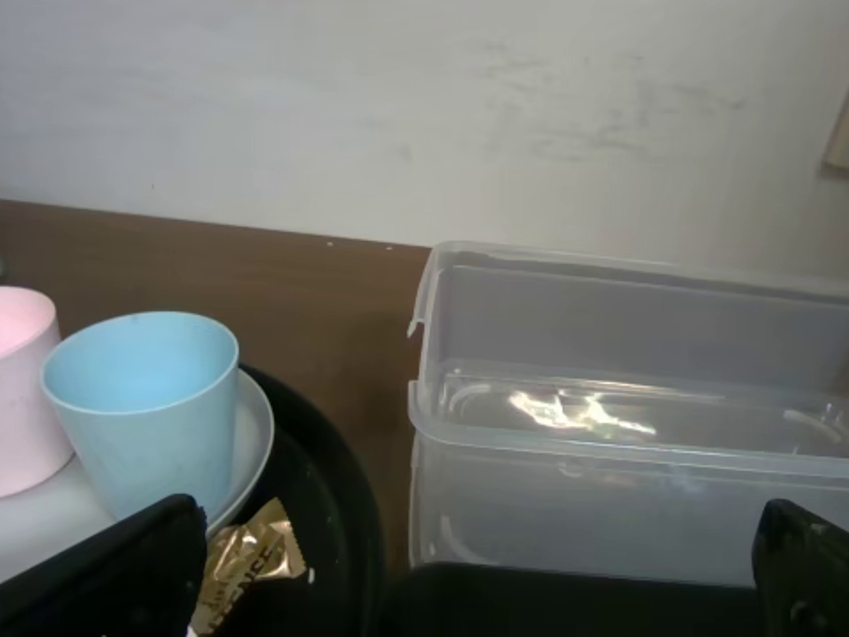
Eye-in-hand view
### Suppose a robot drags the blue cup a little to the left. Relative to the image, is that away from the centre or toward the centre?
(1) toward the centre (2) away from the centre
2

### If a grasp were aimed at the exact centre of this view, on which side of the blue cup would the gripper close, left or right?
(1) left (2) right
2

